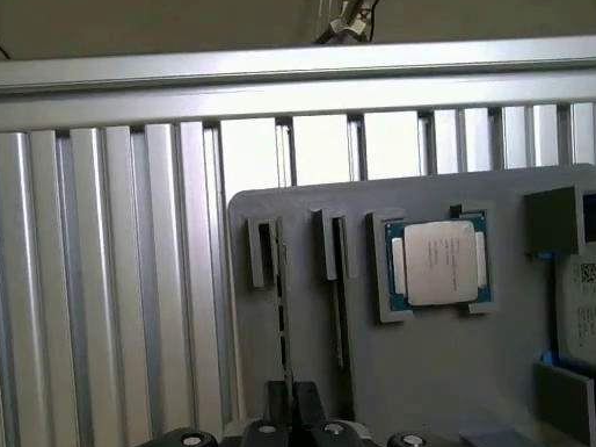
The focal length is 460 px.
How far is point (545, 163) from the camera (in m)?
0.257
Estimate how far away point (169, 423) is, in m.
0.252
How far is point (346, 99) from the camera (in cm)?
25.1
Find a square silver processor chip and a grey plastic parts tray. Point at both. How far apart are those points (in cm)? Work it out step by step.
Square silver processor chip: at (438, 247), depth ≈ 23.3 cm
Grey plastic parts tray: at (444, 368), depth ≈ 24.9 cm
Gap across the image ≈ 6.6 cm
Depth gap = 24.9 − 23.3 = 1.6 cm
Straight-line distance = √(gap across the image² + depth gap²) = √(6.6² + 1.6²) = 6.8 cm
